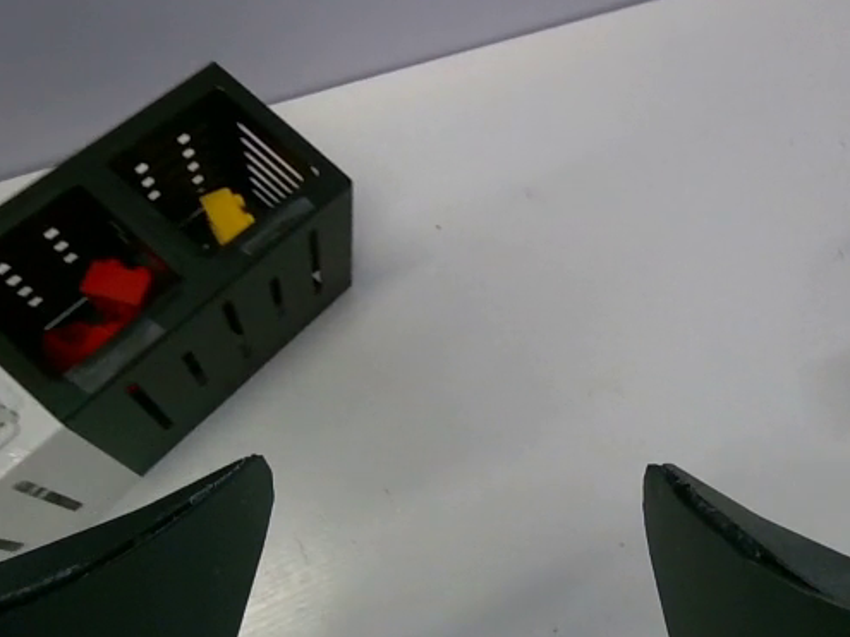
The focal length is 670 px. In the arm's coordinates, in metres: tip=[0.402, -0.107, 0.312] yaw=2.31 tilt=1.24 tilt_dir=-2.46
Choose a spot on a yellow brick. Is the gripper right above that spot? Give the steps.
Yellow brick: pixel (224, 213)
Where the gripper would land: (394, 582)
Offset right in the image ~ -0.123 m
Offset up in the image ~ 0.217 m
Image right, in the arm's axes = (cos(yaw), sin(yaw)) = (cos(2.31), sin(2.31)) = (-0.674, 0.739)
Image up, in the arm's axes = (-sin(yaw), cos(yaw)) = (-0.739, -0.674)
Move = offset right * image right + offset up * image up = -0.123 * (-0.674, 0.739) + 0.217 * (-0.739, -0.674) = (-0.077, -0.237) m
Goal = tip + move = (0.402, -0.107) + (-0.077, -0.237) = (0.325, -0.344) m
Length of the move = sqrt((-0.077)**2 + (-0.237)**2) = 0.249 m
Lined up (within 0.02 m)? 0.249 >= 0.02, so no
